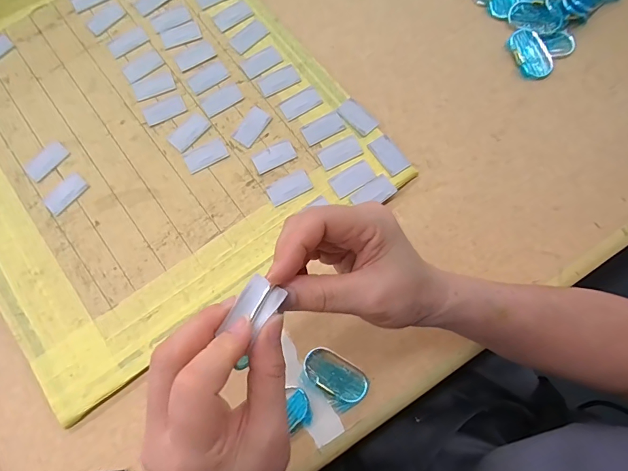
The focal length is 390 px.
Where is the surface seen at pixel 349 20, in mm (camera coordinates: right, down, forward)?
(40, -244, 442)

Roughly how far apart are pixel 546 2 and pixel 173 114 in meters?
0.42

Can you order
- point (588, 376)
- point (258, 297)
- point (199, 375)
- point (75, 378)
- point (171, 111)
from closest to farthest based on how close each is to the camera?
point (199, 375) → point (258, 297) → point (588, 376) → point (75, 378) → point (171, 111)

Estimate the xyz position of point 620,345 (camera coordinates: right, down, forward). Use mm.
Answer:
(229, 82, 292)

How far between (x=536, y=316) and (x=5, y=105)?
54.0 cm

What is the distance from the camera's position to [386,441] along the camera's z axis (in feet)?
1.33

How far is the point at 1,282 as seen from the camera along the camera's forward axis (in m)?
0.36

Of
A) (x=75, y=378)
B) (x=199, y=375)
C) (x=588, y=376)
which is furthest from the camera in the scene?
(x=75, y=378)

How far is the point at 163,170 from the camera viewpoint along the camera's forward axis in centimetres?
38.9

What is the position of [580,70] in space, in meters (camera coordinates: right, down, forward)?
(0.290, -0.179, 0.424)

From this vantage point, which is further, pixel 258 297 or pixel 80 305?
pixel 80 305

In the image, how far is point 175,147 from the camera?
0.39 metres

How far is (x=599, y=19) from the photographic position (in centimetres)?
43.3

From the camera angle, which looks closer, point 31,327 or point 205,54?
point 31,327

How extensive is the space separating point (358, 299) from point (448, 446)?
25.1 cm

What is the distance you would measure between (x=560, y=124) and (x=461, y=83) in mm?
109

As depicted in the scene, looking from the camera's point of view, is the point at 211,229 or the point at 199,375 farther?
the point at 211,229

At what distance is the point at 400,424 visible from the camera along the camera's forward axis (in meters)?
0.41

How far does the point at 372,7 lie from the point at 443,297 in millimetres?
354

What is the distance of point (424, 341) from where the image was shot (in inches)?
13.72

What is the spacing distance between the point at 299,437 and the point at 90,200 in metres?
0.30

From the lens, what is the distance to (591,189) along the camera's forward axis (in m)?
0.39

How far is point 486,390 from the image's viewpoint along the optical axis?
49.0 cm
